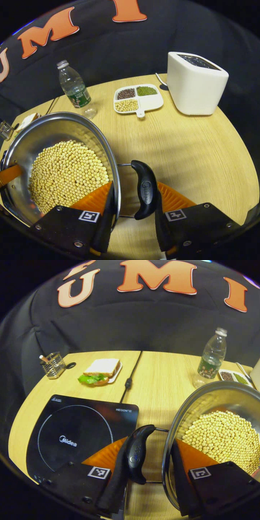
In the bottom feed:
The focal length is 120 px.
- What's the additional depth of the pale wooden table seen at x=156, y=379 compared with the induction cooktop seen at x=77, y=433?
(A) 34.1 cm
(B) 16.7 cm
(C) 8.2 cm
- (B)
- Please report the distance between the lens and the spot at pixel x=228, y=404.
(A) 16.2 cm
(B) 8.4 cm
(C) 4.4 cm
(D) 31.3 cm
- (A)
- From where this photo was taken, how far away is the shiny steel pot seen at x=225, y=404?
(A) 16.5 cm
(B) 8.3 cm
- (A)
